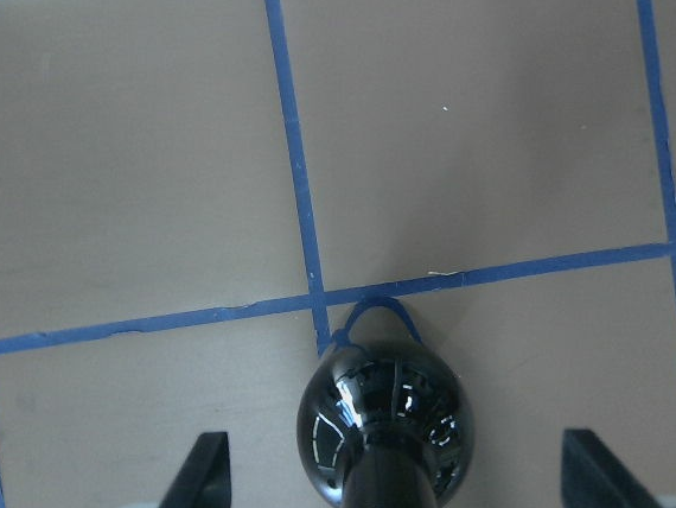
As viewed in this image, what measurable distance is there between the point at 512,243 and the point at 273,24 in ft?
0.717

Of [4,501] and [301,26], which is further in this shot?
[4,501]

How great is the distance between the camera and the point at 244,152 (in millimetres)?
372

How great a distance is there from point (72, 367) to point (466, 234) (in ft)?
0.935

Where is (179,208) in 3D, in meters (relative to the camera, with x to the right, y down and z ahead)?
(-0.108, -0.031, 0.376)

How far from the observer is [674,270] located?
362 millimetres

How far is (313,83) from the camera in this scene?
14.49 inches

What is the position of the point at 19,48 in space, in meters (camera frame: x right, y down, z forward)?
(-0.218, -0.141, 0.377)

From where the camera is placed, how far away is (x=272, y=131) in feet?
1.216

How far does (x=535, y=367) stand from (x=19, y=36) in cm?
41.7

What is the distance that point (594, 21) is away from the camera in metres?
0.357

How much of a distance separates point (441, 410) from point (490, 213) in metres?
0.164

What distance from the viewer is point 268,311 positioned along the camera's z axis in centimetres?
37.6

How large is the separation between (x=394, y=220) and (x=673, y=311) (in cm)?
19.7

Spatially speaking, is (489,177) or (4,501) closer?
(489,177)

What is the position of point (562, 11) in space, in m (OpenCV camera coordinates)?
(0.149, -0.161, 0.358)

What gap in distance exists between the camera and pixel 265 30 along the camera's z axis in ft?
1.207

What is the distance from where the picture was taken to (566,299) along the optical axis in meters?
0.366

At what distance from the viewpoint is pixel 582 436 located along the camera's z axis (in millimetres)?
140

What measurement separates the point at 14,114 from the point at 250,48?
16.9 cm

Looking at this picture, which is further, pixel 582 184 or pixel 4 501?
pixel 4 501
